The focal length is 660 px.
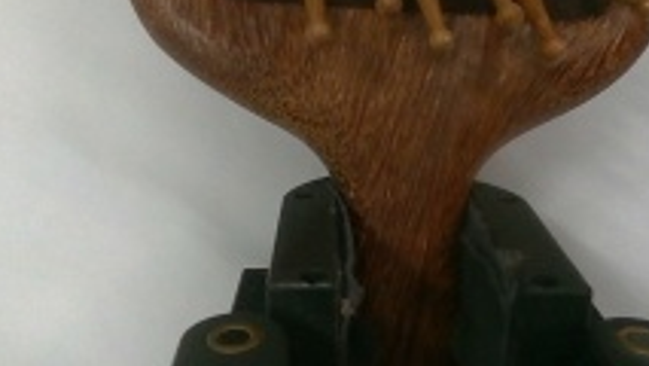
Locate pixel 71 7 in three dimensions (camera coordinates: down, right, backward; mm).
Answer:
(-35, -51, -136)

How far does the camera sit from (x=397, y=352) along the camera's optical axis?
0.084 m

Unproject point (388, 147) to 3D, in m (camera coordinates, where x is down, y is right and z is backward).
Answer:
(-0.004, 0.008, -0.083)

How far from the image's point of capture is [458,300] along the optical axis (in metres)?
0.085

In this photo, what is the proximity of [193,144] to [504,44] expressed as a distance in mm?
67

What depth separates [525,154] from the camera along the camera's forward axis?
12.9cm

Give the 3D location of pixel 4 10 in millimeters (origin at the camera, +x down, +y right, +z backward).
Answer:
(-35, -65, -135)

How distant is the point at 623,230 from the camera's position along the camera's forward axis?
126mm

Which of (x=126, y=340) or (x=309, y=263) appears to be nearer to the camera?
(x=309, y=263)

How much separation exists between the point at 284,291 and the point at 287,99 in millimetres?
25

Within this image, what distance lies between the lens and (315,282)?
0.230 ft

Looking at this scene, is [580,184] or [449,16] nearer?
[449,16]

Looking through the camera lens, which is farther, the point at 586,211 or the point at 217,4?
the point at 586,211

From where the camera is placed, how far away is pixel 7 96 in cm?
13.1

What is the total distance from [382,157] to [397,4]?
18 millimetres

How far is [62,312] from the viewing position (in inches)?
4.79

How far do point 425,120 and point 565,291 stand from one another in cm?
2.7

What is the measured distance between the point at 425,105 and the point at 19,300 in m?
0.085

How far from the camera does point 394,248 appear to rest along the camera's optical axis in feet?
0.276

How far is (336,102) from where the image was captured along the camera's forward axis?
0.270 feet

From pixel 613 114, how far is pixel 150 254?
0.095 meters
